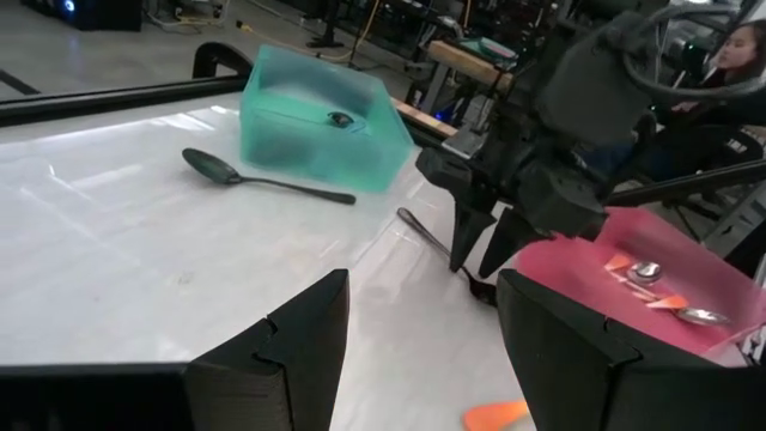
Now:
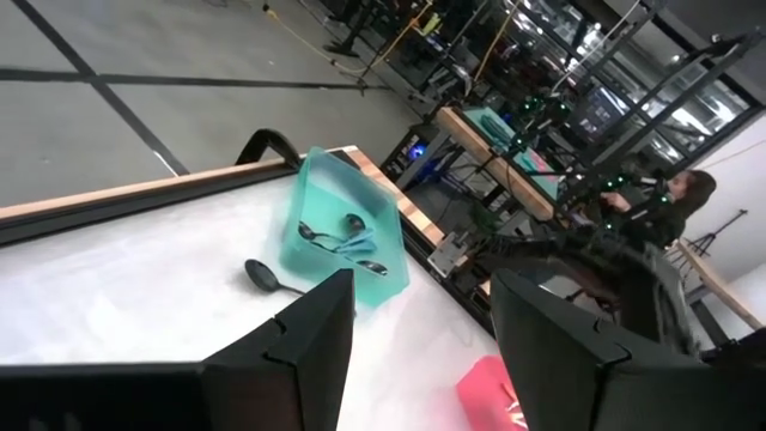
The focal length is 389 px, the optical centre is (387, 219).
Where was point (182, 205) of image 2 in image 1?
[97, 113]
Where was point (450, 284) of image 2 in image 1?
[477, 165]
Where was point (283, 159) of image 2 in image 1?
[236, 72]
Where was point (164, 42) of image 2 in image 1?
[147, 77]
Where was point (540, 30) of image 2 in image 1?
out of view
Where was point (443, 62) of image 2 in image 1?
[427, 19]
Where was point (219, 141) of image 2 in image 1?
hidden
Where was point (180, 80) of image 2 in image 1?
hidden
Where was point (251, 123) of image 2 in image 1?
hidden
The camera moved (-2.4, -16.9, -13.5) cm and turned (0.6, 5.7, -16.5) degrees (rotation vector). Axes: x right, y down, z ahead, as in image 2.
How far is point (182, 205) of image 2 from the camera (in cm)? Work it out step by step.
Match in image 1: (97, 113)
Lens distortion: small
Corrected for the turn = (97, 113) rotated by (-0.6, -5.7, 16.5) degrees = (80, 19)
Parallax in y = 19 - 205 = -186 px
Pixels from centre = 19 - 219 = -200 px
Depth = (focal length · move down - pixels from centre · move ahead) / parallax = (389 · (-16.9) - (-200) · (-13.5)) / (-186) = (-6574.1 - 2700) / (-186) = -9274.1 / (-186) = 49.9 cm
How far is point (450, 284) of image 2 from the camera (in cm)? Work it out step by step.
Match in image 1: (477, 165)
Lens distortion: small
Corrected for the turn = (477, 165) rotated by (-0.6, -5.7, 16.5) degrees = (448, 192)
Parallax in y = 192 - 284 = -92 px
Pixels from centre = 192 - 219 = -27 px
Depth = (focal length · move down - pixels from centre · move ahead) / parallax = (389 · (-16.9) - (-27) · (-13.5)) / (-92) = (-6574.1 - 364.5) / (-92) = -6938.6 / (-92) = 75.4 cm
